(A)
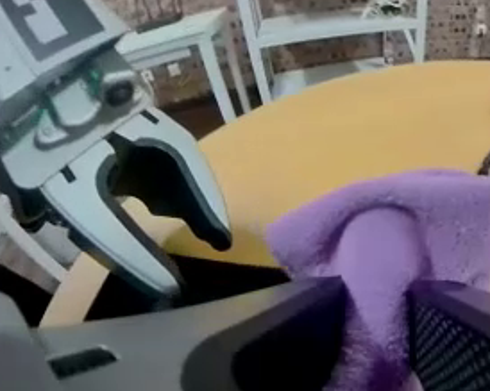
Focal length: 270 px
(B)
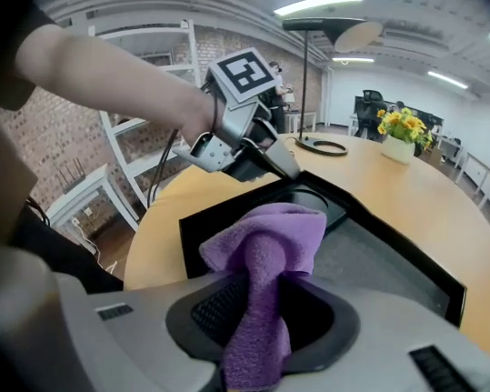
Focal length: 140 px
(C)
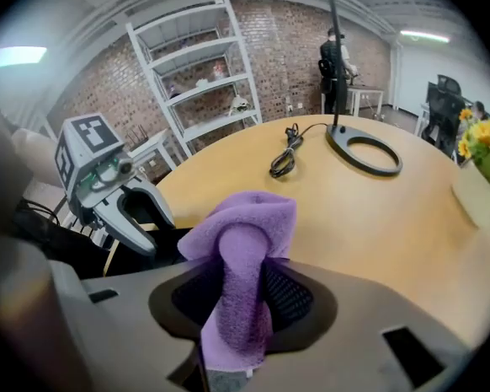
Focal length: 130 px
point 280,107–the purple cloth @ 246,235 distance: 249 centimeters
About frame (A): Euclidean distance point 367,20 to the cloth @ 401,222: 155 centimeters
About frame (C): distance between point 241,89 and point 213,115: 60 centimeters
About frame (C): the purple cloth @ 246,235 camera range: 9 centimeters
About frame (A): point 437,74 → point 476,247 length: 39 centimeters
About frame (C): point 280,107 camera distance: 192 centimeters
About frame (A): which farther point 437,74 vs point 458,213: point 437,74
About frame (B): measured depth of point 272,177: 30 centimeters
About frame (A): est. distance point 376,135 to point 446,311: 25 centimeters
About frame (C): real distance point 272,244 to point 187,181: 27 centimeters
